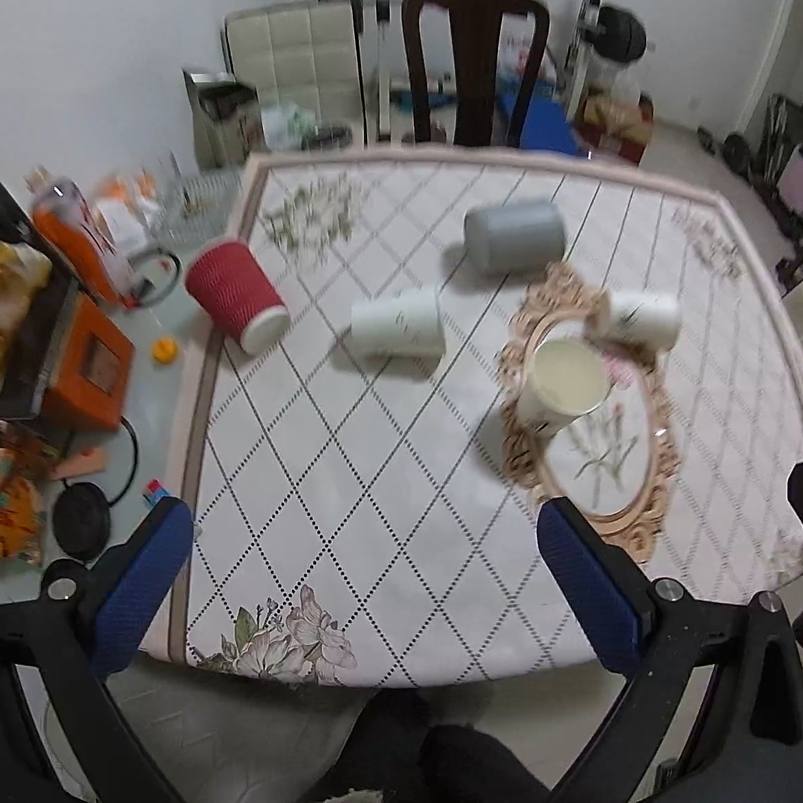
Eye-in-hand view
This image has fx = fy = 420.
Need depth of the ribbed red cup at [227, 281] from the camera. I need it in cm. It's about 40.8 cm away.
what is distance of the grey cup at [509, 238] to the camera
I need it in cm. 41.8 cm.
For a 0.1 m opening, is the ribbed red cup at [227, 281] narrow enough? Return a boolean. True
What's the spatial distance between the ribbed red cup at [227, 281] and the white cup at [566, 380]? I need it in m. Just about 0.335 m.
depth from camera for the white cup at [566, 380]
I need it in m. The white cup at [566, 380] sits about 0.326 m away.
